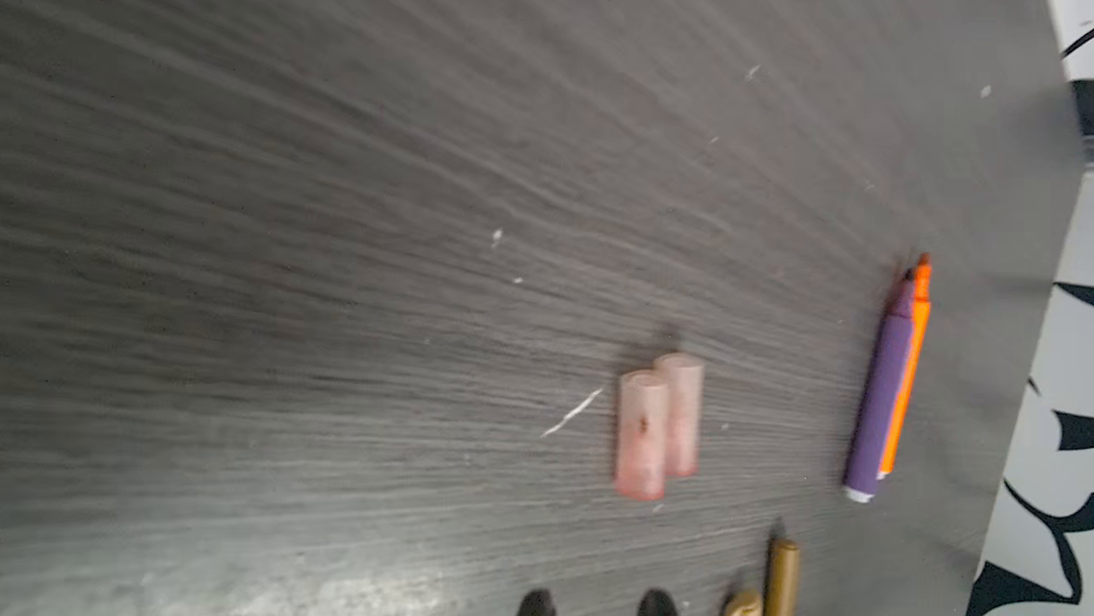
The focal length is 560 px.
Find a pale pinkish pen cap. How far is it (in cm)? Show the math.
Location: (679, 368)
Edges: (679, 353), (679, 476)
Size in pixels = 476 - 353 = 123 px
Physical size ~ 3.8 cm
Depth = focal length * physical size / size in pixels = 560 * 3.8 / 123 = 17.3 cm
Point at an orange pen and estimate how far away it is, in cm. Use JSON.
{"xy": [923, 267], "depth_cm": 31.7}
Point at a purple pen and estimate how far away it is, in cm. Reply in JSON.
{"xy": [890, 358], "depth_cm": 30.4}
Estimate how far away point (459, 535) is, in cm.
14.8
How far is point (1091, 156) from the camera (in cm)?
66.1
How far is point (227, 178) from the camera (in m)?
0.100
